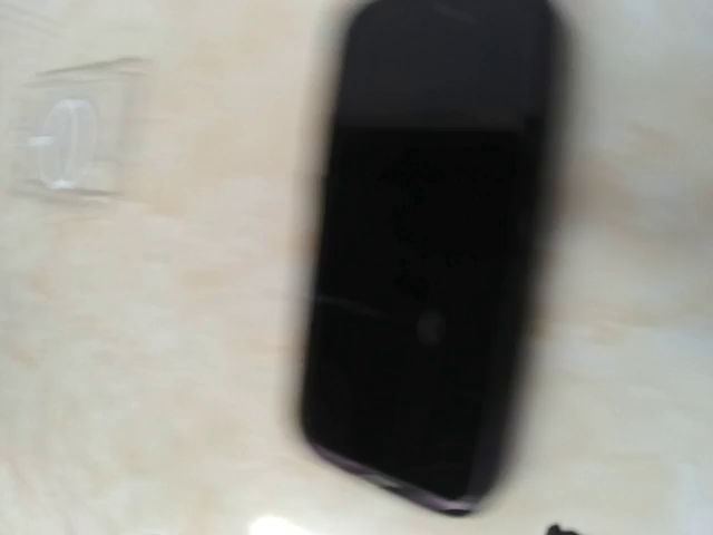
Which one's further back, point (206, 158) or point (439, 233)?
point (206, 158)
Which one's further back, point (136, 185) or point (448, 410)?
point (136, 185)
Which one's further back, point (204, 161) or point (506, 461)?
point (204, 161)
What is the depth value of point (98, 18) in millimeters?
approx. 302 mm
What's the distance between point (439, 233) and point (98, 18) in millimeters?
approx. 264 mm
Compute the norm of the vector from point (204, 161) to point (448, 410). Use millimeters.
approx. 147 mm
